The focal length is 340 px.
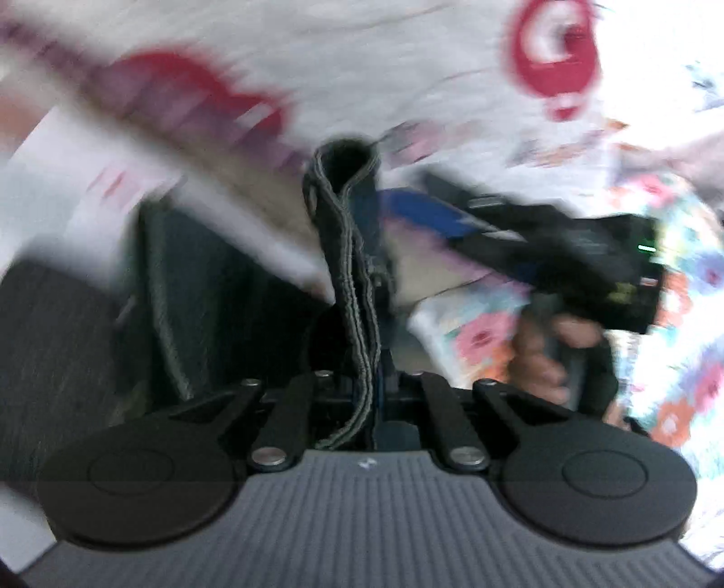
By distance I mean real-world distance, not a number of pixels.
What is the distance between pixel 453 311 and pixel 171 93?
65.8 centimetres

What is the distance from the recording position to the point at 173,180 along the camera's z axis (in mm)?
291

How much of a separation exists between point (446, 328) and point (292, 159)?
0.52 meters

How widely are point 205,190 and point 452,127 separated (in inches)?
11.77

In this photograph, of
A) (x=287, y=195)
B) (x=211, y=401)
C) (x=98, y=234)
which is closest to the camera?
(x=211, y=401)

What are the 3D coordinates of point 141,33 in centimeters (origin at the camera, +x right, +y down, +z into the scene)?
(-19.9, -21.9, 18.5)

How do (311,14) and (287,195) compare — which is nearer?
(311,14)

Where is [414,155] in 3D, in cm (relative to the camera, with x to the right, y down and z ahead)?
(6.1, -15.6, 39.8)

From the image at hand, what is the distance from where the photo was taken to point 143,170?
26.0 centimetres

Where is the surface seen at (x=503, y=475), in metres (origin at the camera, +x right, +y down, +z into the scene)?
(0.026, 0.037, 0.051)

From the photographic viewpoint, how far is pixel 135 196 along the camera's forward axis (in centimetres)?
24.3

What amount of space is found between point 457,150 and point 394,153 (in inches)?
3.47

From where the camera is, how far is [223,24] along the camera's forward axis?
0.21 metres

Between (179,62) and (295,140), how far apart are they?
0.510 ft

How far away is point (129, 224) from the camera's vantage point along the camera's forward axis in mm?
227

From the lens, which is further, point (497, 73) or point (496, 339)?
point (496, 339)

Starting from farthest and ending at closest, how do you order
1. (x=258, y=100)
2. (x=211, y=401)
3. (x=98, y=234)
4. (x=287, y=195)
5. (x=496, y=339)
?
(x=496, y=339) > (x=287, y=195) > (x=258, y=100) > (x=98, y=234) > (x=211, y=401)

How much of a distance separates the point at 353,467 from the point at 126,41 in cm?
35.3

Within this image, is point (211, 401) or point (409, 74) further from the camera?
point (409, 74)

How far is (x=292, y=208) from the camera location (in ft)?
1.36

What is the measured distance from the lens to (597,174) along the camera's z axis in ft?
1.64

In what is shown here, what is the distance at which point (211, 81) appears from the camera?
0.25 metres

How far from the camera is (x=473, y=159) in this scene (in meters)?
0.42
